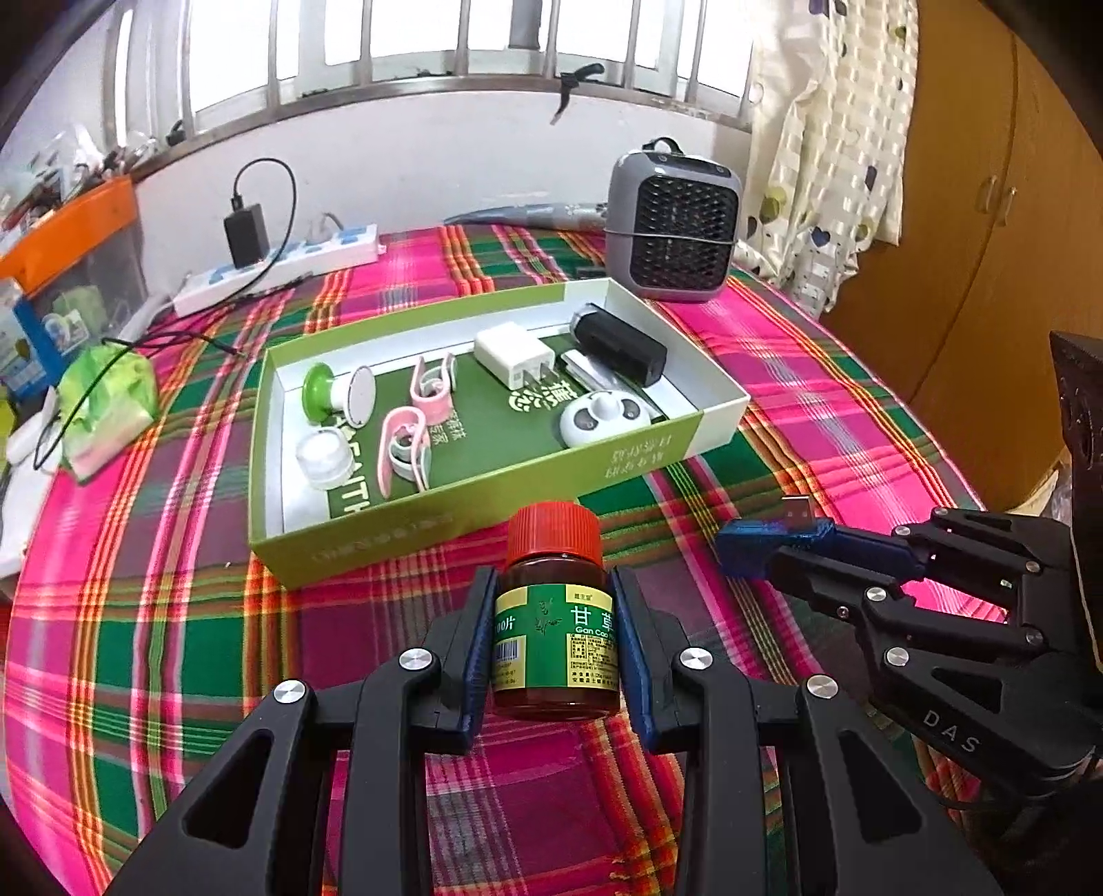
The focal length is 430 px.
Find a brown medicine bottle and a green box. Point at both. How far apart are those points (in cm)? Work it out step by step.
Brown medicine bottle: at (555, 628), depth ≈ 9.0 cm
Green box: at (482, 497), depth ≈ 16.2 cm
Offset in the image plane ≈ 3.7 cm
Depth offset = 16.2 − 9.0 = 7.2 cm
Straight-line distance = √(offset in the image plane² + depth offset²) = √(3.7² + 7.2²) = 8.1 cm
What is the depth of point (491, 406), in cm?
23.1
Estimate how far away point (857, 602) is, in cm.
10.5
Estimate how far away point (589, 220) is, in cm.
44.5
